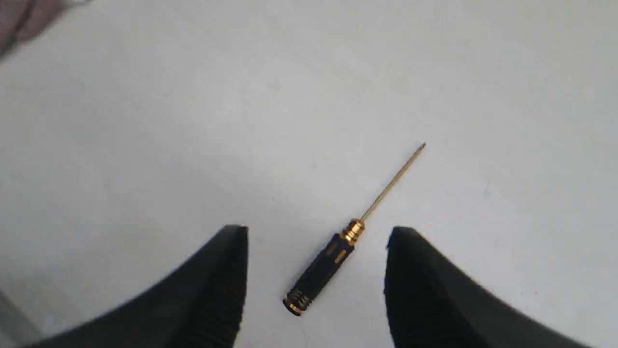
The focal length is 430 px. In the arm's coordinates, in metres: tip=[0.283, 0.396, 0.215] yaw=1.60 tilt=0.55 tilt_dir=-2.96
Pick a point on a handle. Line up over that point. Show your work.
Handle: pixel (323, 270)
Spot straight below the gripper: (337, 244)
Gap right in the picture ≈ -0.012 m
Gap up in the picture ≈ -0.021 m
Picture right, in the arm's axes = (cos(yaw), sin(yaw)) = (cos(1.60), sin(1.60)) = (-0.029, 1.000)
Picture up, in the arm's axes = (-sin(yaw), cos(yaw)) = (-1.000, -0.029)
Move = gap right × picture right + gap up × picture up = -0.012 × (-0.029, 1.000) + (-0.021) × (-1.000, -0.029) = (0.021, -0.011) m
New position = tip + move = (0.283, 0.396) + (0.021, -0.011) = (0.304, 0.385) m
Distance to move = √(0.021² + (-0.011)²) = 0.024 m
Already lined up (within 0.02 m)? 0.024 ≥ 0.02, so no
